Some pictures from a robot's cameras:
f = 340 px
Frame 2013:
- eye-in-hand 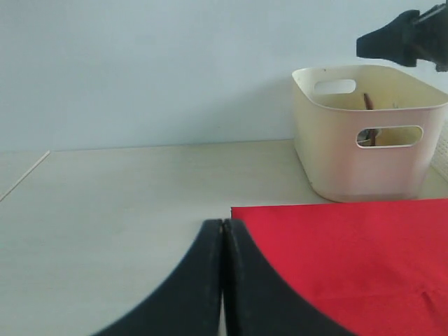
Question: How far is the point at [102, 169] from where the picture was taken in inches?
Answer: 24.1 in

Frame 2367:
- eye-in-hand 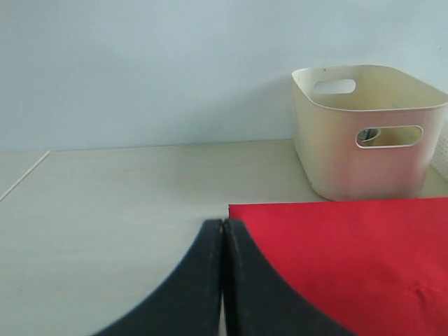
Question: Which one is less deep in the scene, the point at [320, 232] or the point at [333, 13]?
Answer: The point at [320, 232]

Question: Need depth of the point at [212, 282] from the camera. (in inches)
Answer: 3.1 in

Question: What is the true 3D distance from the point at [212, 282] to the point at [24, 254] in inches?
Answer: 17.4 in

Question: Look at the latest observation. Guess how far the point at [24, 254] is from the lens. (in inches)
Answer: 17.0 in

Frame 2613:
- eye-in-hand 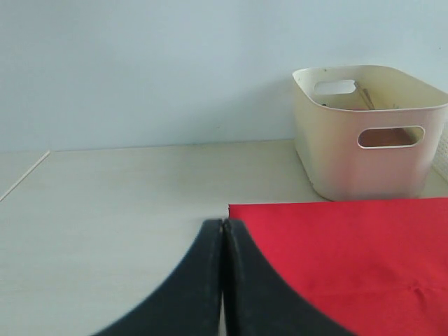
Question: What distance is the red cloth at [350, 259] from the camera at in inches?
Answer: 14.9 in

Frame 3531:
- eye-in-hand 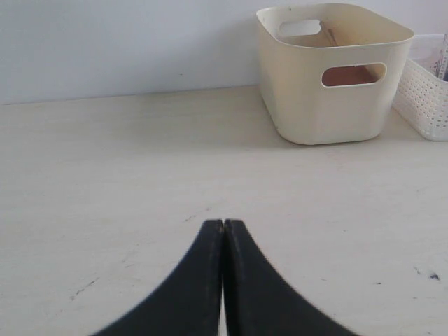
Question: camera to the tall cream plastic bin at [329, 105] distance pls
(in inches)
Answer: 17.7 in

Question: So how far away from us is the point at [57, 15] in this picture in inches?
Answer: 22.8 in

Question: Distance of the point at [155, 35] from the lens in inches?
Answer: 24.2 in

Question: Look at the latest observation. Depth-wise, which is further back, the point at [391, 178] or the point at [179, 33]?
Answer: The point at [179, 33]

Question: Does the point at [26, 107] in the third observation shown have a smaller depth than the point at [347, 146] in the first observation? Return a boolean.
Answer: False

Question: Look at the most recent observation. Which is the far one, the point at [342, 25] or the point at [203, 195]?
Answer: The point at [342, 25]

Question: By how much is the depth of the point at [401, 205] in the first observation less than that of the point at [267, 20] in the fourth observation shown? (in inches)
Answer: 6.0 in

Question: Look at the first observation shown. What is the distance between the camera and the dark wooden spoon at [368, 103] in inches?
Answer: 24.9 in

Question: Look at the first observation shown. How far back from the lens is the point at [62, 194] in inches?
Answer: 21.4 in

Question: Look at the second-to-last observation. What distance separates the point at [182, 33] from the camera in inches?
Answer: 23.8 in

